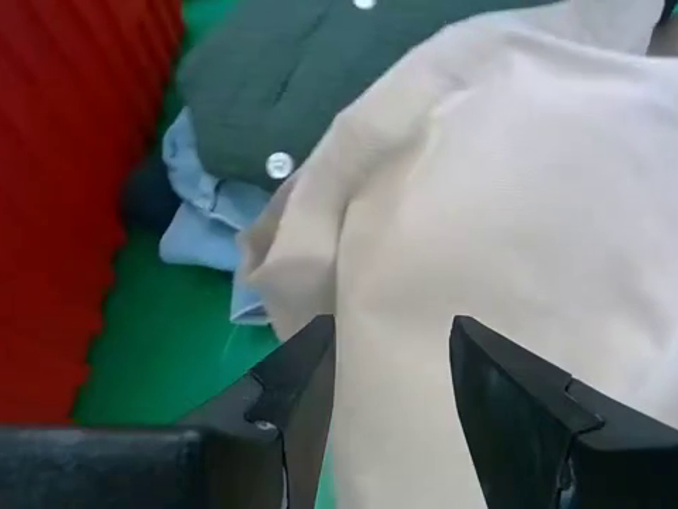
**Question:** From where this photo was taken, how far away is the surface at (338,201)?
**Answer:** Approximately 18.0 centimetres.

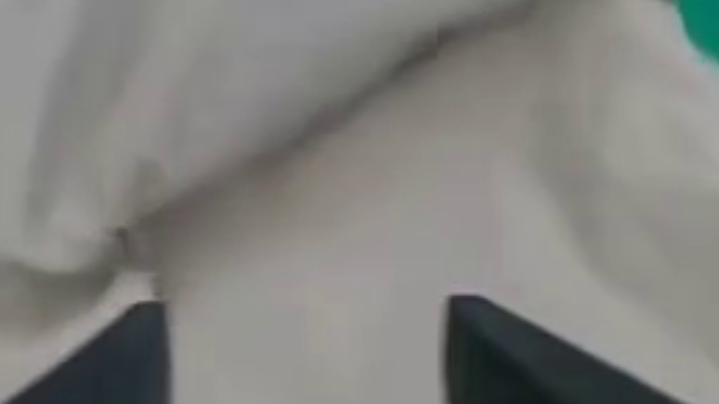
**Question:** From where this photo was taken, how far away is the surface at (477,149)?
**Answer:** Approximately 30.4 centimetres.

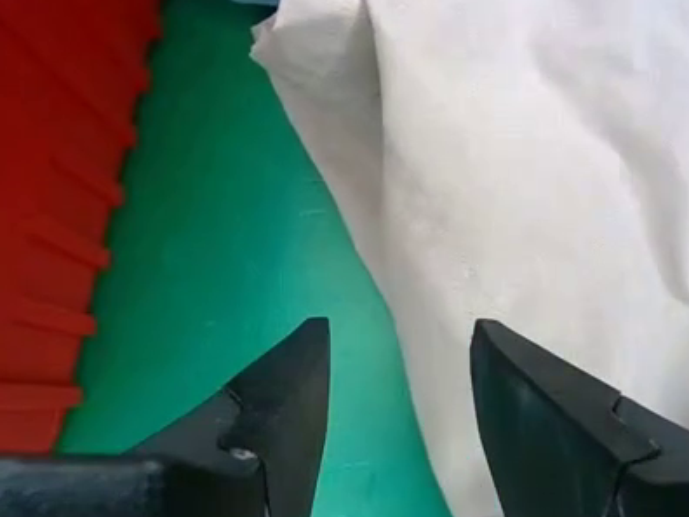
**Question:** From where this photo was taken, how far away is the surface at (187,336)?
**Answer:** Approximately 25.2 centimetres.

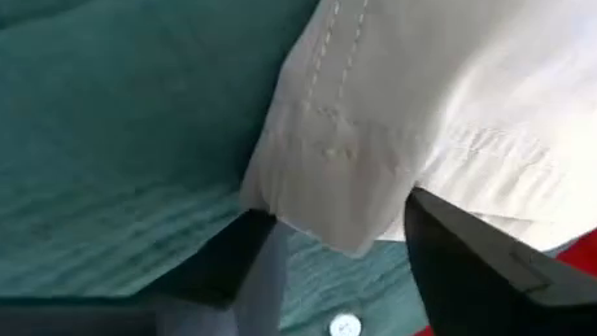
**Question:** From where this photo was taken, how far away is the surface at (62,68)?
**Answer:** Approximately 7.4 centimetres.

